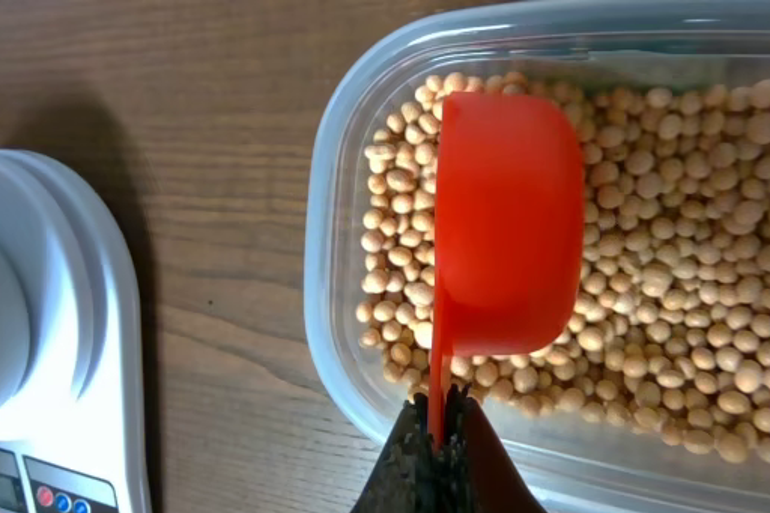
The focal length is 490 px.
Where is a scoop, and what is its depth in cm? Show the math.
Location: (510, 203)
Endpoints: (436, 268), (579, 273)
Size in pixels = √((579 − 436)² + (273 − 268)²) = 143 px
True size ≈ 2.9 cm
Depth = focal length × true size / size in pixels = 490 × 2.9 / 143 = 9.9 cm
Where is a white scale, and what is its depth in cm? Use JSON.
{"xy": [48, 474], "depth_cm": 25.8}
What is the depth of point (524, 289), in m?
0.09
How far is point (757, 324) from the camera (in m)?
0.13
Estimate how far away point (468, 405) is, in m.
0.08
